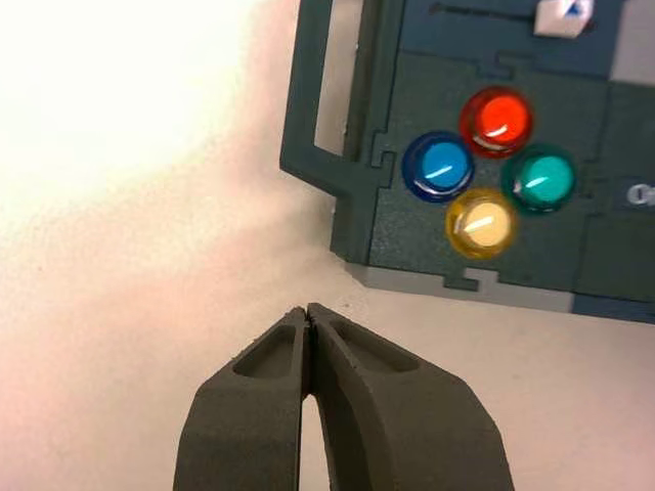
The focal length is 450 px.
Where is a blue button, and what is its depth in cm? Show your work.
Location: (436, 164)
Edge pixels: (403, 167), (473, 167)
Size in the image = 473 − 403 = 70 px
Physical size ≈ 3.1 cm
Depth = focal length × physical size / size in the image = 450 × 3.1 / 70 = 19.9 cm
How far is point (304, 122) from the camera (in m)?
0.209
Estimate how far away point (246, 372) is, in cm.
9.1
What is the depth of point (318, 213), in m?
0.294
